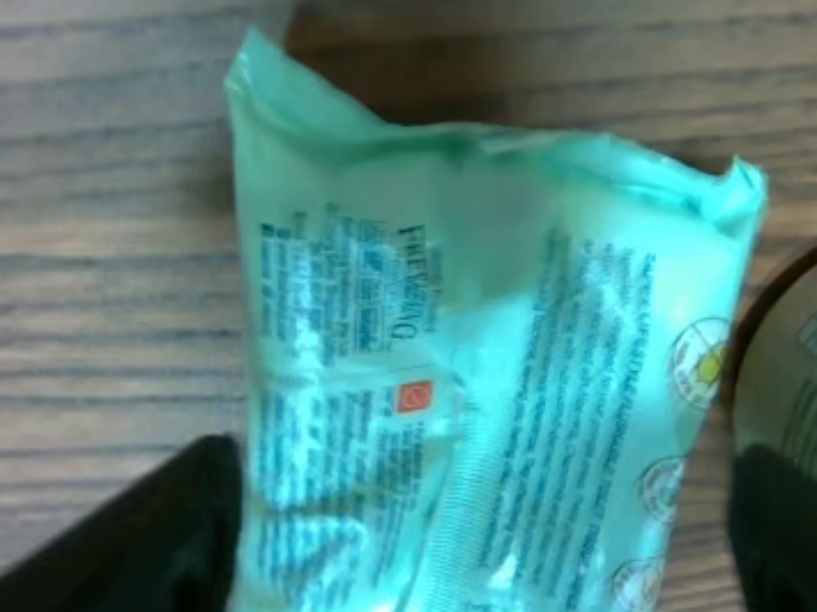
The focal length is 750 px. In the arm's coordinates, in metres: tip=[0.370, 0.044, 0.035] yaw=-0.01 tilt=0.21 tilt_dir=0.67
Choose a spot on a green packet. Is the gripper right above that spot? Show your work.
Green packet: at (495, 268)
Spot straight below the gripper: (476, 417)
Error right in the picture ~ 0.003 m
Error up in the picture ~ 0.023 m
Picture right, in the arm's axes = (cos(yaw), sin(yaw)) = (cos(-0.01), sin(-0.01)) = (1.000, -0.010)
Picture up, in the arm's axes = (-sin(yaw), cos(yaw)) = (0.010, 1.000)
Move = error right * picture right + error up * picture up = 0.003 * (1.000, -0.010) + 0.023 * (0.010, 1.000) = (0.003, 0.023) m
Target = tip + move = (0.370, 0.044) + (0.003, 0.023) = (0.373, 0.067) m
Distance to move = sqrt(0.003**2 + 0.023**2) = 0.023 m
Lined up (within 0.02 m)? 0.023 >= 0.02, so no
